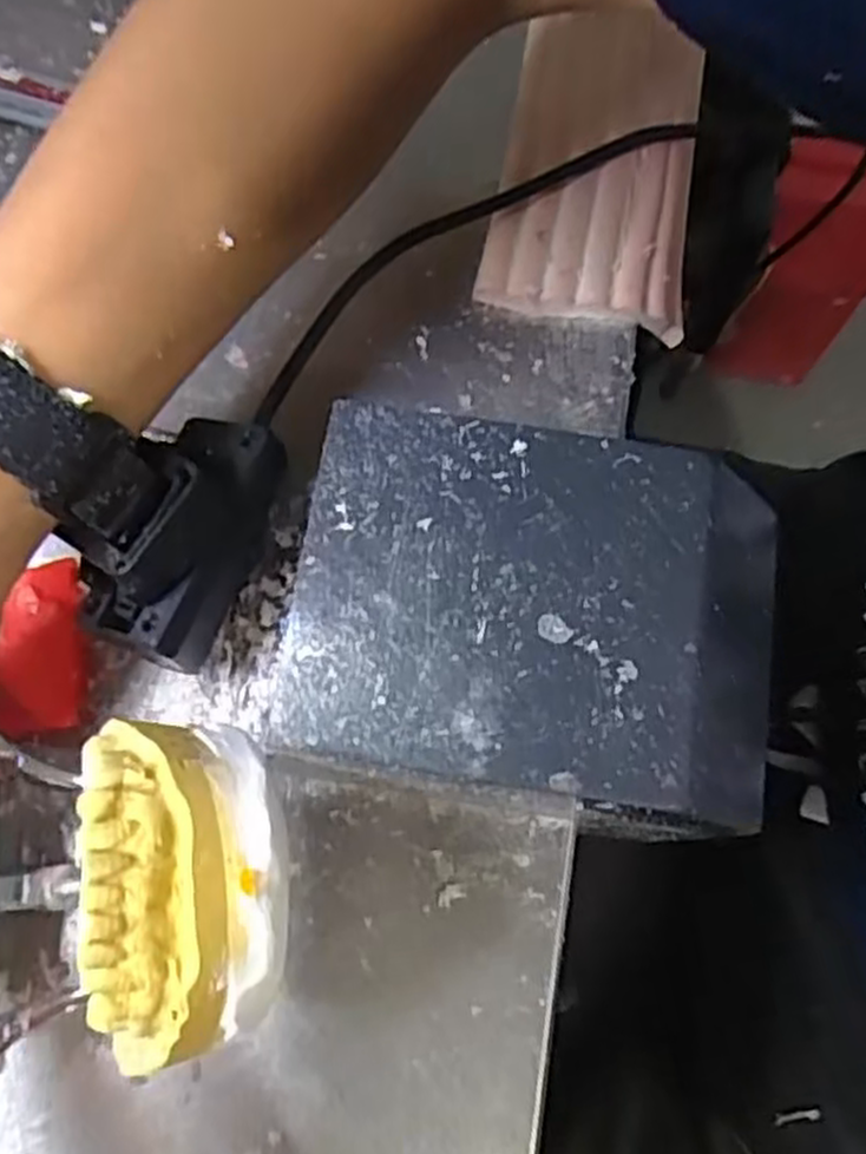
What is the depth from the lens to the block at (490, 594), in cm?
21.5
